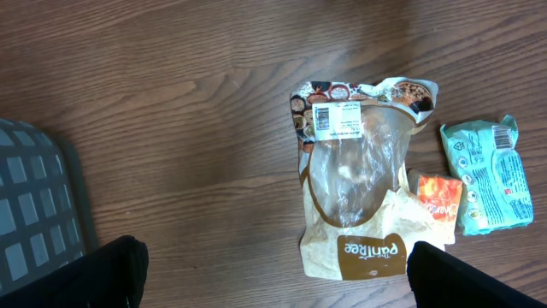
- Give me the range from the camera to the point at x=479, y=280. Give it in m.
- 0.067 m
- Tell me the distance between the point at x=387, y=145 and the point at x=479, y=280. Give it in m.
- 0.227 m
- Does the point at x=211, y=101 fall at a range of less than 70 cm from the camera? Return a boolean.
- true
